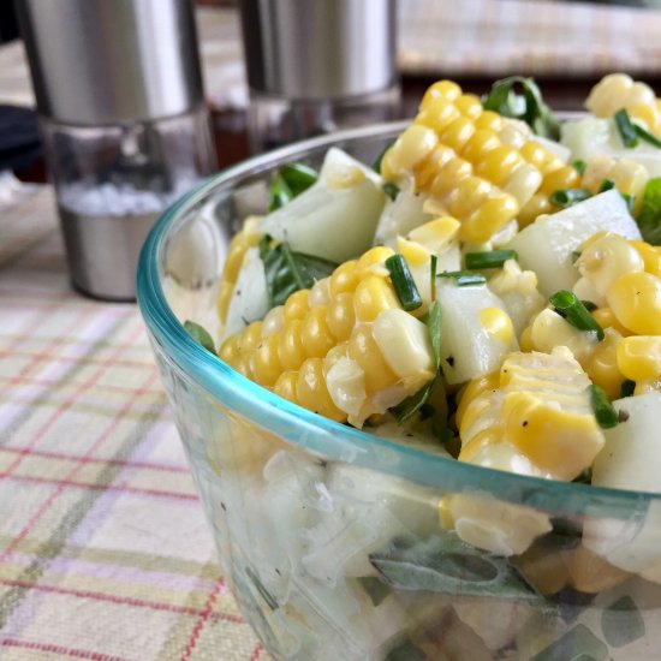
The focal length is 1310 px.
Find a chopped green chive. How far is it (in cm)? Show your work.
Location: (404, 283)
Opposite edges: (392, 255), (415, 309)
Size in the image = sqrt((415 - 392)^2 + (309 - 255)^2) = 59 px
Physical size ≈ 1.1 cm
Distance = focal length * physical size / size in the image = 1310 * 1.1 / 59 = 24.4 cm
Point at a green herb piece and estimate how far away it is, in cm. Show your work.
Location: (450, 569)
Opposite edges: (370, 554), (540, 597)
Size in the image = sqrt((540 - 370)^2 + (597 - 554)^2) = 175 px
Physical size ≈ 2.8 cm
Distance = focal length * physical size / size in the image = 1310 * 2.8 / 175 = 21.0 cm
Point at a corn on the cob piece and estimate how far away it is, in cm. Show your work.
Location: (339, 345)
Opposite edges: (224, 359), (426, 333)
Size in the image = sqrt((426 - 224)^2 + (359 - 333)^2) = 204 px
Physical size ≈ 3.7 cm
Distance = focal length * physical size / size in the image = 1310 * 3.7 / 204 = 23.8 cm
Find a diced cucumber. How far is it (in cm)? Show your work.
Location: (567, 237)
Opposite edges: (522, 267), (625, 202)
Size in the image = sqrt((625 - 522)^2 + (267 - 202)^2) = 122 px
Physical size ≈ 2.5 cm
Distance = focal length * physical size / size in the image = 1310 * 2.5 / 122 = 26.8 cm
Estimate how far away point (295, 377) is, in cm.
24.6
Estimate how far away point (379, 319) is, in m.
0.236
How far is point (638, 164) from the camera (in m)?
0.293
